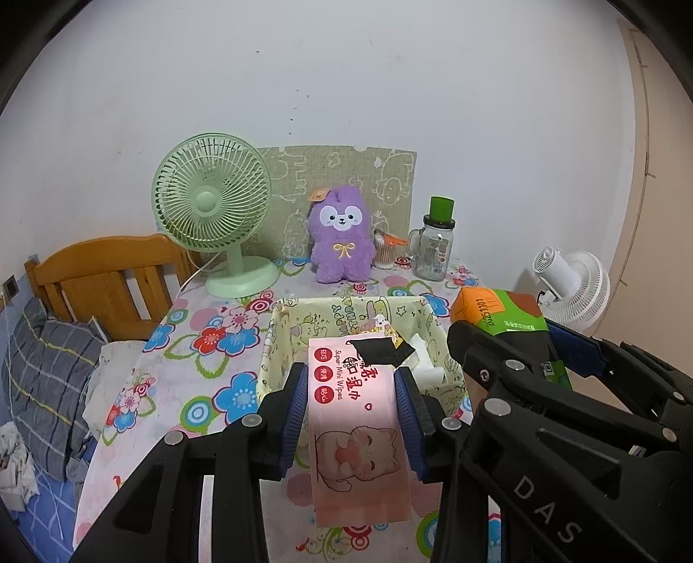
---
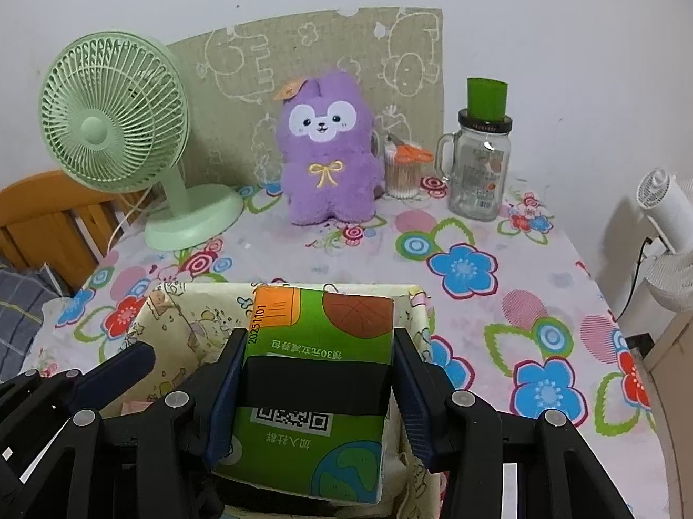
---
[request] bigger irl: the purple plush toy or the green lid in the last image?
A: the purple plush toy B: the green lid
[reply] A
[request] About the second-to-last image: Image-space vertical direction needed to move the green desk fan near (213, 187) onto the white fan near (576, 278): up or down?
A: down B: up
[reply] A
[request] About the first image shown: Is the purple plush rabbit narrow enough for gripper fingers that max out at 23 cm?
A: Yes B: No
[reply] A
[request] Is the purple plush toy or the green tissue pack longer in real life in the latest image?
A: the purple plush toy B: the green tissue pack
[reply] A
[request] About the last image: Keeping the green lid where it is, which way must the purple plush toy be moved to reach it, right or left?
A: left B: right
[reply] B
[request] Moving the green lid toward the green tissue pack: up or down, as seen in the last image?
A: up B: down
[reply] B
